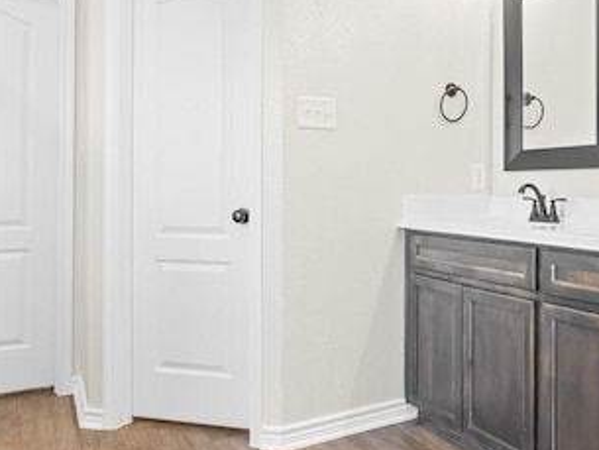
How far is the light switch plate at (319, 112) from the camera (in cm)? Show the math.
Opposite edges: (296, 112), (337, 112)
Actual size ≈ 17.1 cm
Size in the image = 337 - 296 = 41 px
Focal length ≈ 610 px
Distance from the camera = focal length · actual size / size in the image = 610 · 17.1 / 41 = 254.4 cm
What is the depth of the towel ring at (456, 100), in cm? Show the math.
Opposite edges: (454, 82), (454, 123)
Actual size ≈ 19.6 cm
Size in the image = 123 - 82 = 41 px
Distance from the camera = focal length · actual size / size in the image = 610 · 19.6 / 41 = 291.6 cm
